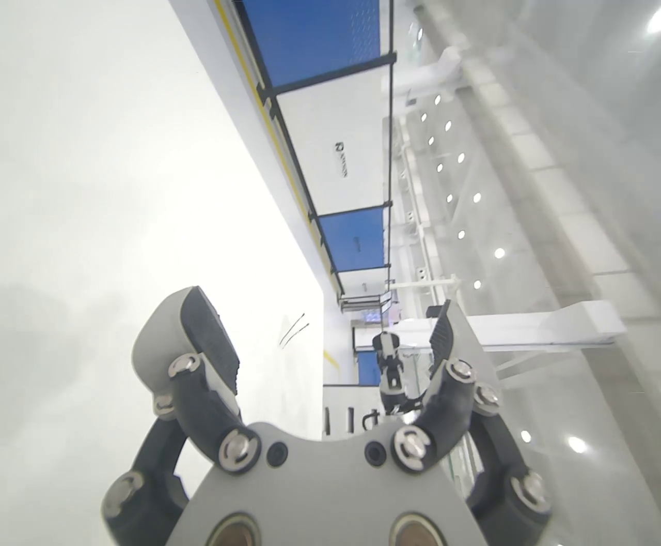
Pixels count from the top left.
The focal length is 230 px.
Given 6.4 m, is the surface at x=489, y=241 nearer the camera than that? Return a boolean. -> true
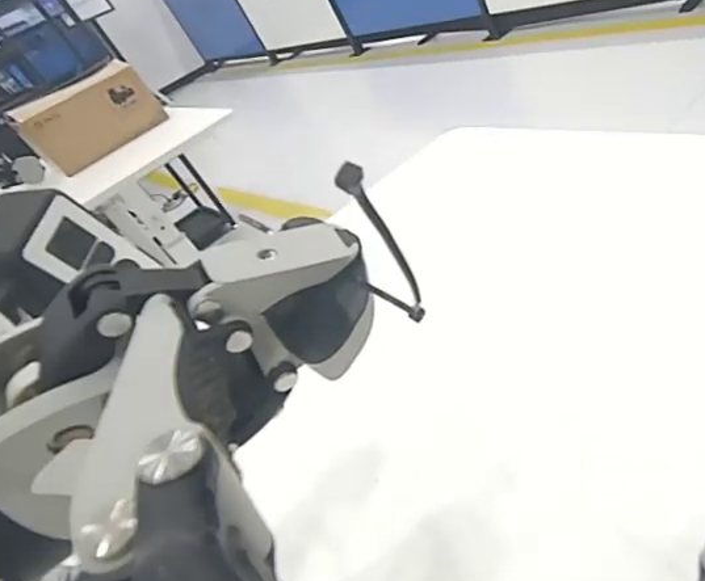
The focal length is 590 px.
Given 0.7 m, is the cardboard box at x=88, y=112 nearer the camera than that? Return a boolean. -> false
